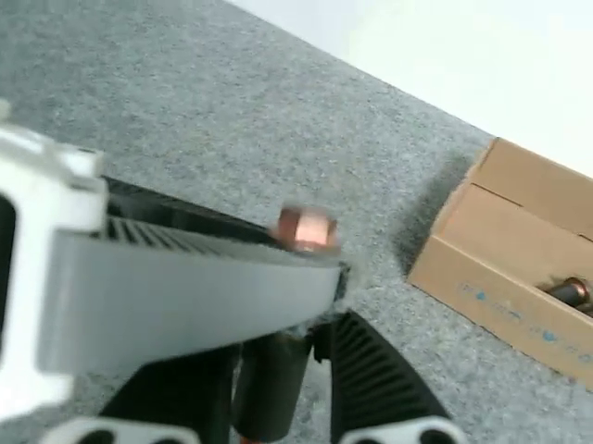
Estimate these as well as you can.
The distance from the surface at x=462, y=306 to the surface at x=339, y=205 is 12.1 cm.
The z-distance from the camera to the surface at x=447, y=205 is 28.3 cm.
Of the two, the surface at x=152, y=144 and the surface at x=462, y=306, the one nearest the camera is the surface at x=462, y=306.
The surface at x=405, y=30 lies at roughly 46.4 cm from the camera.
As the crow flies, the surface at x=48, y=77 to the surface at x=313, y=96 is 26.3 cm.
The distance between the camera and the surface at x=48, y=77 comes out to 40.8 cm.
